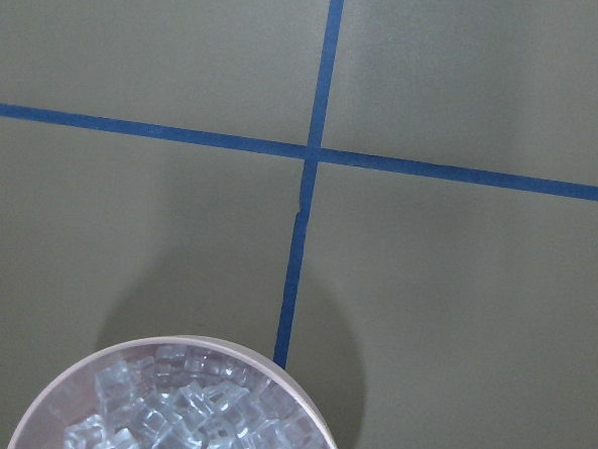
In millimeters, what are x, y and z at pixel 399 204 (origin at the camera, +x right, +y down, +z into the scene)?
(74, -15, 339)

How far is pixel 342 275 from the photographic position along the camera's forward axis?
342 millimetres

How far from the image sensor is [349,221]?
0.342 metres

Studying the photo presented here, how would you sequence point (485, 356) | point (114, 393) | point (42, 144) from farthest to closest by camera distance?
point (42, 144)
point (485, 356)
point (114, 393)

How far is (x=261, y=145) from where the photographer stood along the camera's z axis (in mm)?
349

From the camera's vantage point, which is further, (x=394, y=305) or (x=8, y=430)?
(x=8, y=430)

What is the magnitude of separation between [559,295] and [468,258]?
6.8 cm

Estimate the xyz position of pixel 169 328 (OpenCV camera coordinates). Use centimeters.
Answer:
(-9.7, 7.8, 35.5)

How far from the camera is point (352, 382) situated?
341 millimetres

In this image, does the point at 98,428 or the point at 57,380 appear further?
the point at 98,428

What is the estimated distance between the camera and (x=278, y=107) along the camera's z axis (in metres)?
0.348

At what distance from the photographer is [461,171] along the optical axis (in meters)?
0.334

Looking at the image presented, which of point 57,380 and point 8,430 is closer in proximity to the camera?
point 57,380

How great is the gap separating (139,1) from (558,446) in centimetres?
45.1

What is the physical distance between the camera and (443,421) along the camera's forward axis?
335mm

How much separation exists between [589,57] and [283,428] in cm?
32.9

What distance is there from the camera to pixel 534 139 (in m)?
0.329

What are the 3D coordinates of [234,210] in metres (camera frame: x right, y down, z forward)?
(-0.048, -0.011, 0.351)

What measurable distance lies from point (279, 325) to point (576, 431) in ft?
0.730

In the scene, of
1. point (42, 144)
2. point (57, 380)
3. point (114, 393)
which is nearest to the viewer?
point (57, 380)

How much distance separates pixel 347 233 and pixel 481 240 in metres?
0.096

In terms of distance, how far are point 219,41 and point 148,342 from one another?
0.226 metres

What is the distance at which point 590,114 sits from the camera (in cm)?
32.5
